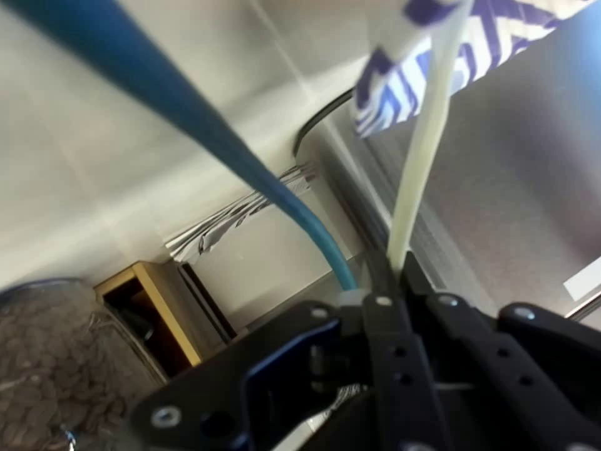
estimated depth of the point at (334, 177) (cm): 26.4
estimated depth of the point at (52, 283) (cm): 25.4
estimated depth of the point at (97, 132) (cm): 12.4
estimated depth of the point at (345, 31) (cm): 16.3
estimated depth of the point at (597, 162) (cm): 25.2
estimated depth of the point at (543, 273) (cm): 24.5
